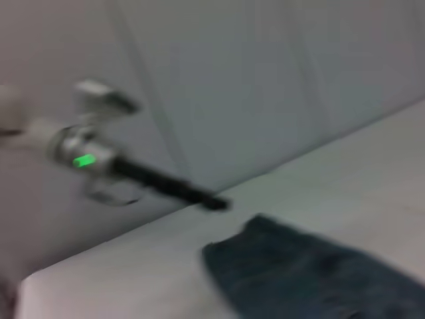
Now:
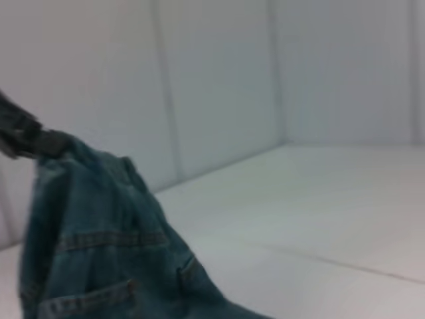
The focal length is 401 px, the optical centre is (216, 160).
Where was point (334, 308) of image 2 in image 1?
out of view
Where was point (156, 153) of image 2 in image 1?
[312, 112]
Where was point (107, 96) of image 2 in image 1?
[265, 67]
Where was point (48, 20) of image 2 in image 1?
[212, 10]
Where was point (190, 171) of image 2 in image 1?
[347, 125]
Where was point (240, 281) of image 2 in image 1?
[395, 239]
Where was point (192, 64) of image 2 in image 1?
[345, 20]
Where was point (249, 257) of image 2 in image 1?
[405, 217]
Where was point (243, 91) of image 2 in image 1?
[403, 36]
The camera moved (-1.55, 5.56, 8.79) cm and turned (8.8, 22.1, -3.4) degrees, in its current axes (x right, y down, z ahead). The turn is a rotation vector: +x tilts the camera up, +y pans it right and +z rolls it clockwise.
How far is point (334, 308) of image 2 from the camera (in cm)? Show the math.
Same point in image 1: out of view, so can't triangulate
Depth ≈ 39.7 cm
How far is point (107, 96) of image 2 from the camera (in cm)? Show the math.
Same point in image 1: (265, 67)
Lens distortion: small
With the camera's turn undone = (265, 67) rotated by (-8.8, -22.1, 3.4) degrees = (112, 128)
Disparity in y = 128 - 96 = 32 px
Pixels from centre = 128 - 160 = -32 px
Depth = (focal length × move down - pixels from centre × move ahead) / disparity = (401 × 5.56 - (-32) × 8.79) / 32 = (2229.56 - (-281.28)) / 32 = 2510.84 / 32 = 78.5 cm
